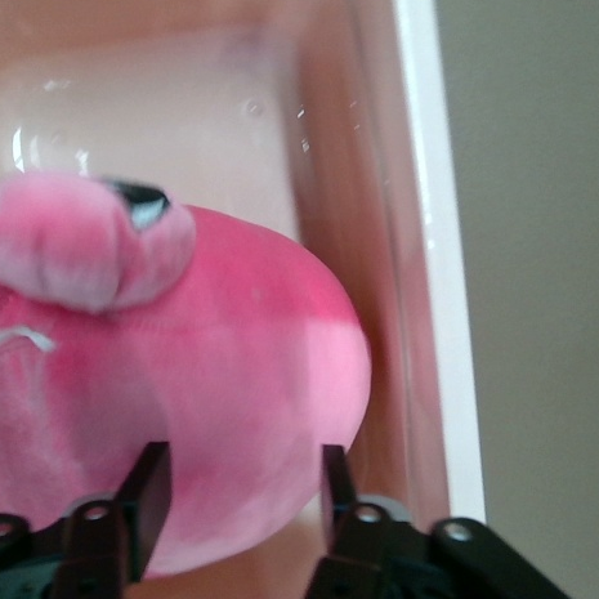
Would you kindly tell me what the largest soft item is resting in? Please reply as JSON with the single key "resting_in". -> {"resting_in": "a pale, shiny plastic container"}
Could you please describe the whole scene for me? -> A round, pink plush item lies in a shiny, pale container with a white rim. Two black gripper fingers reach in from the bottom of the view, close to the plush. A plain grey surface can be seen outside the container on the right.
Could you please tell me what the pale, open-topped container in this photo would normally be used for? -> Holding or storing things
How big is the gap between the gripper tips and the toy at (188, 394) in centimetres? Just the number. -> 3.3
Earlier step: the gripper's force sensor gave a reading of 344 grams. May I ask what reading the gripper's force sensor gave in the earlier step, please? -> 344 grams
